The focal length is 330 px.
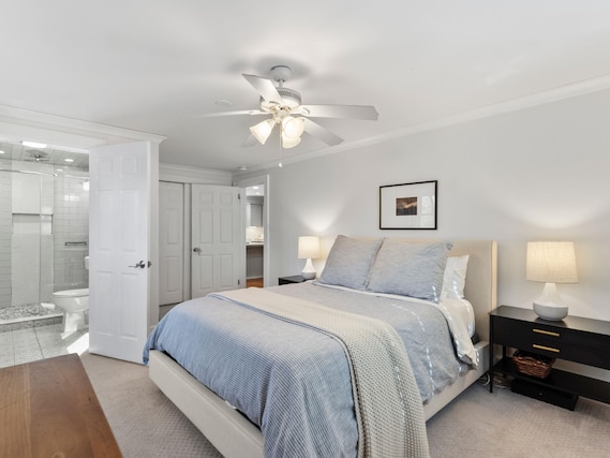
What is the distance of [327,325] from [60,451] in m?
1.33

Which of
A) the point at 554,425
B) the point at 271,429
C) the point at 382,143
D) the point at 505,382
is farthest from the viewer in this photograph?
the point at 382,143

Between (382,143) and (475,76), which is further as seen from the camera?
(382,143)

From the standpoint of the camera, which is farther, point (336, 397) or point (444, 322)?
point (444, 322)

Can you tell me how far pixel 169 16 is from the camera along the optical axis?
1.64 meters

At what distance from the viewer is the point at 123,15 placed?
162cm

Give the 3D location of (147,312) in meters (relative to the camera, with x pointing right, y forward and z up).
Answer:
(-1.54, 3.16, -0.82)

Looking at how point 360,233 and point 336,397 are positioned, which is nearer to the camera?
point 336,397

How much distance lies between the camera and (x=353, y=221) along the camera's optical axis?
4034 mm

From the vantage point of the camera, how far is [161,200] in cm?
514

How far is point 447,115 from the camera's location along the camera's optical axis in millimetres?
3103

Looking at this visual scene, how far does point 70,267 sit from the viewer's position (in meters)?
4.65

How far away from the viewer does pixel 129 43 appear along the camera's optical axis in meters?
1.86

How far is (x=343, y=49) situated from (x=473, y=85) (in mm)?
1145

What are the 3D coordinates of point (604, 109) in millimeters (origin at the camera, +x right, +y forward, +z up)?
(2149, 2427, 856)

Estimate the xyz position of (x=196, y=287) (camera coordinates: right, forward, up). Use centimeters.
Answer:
(-180, 540, -98)

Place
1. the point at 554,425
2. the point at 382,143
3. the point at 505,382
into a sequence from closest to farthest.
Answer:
the point at 554,425 < the point at 505,382 < the point at 382,143

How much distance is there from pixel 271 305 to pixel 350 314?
58 cm

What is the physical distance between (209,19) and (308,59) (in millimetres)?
635

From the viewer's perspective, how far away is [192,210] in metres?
5.36

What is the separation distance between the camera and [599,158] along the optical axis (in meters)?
2.45

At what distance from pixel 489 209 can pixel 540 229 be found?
1.36ft

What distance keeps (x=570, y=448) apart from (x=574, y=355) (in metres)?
0.57
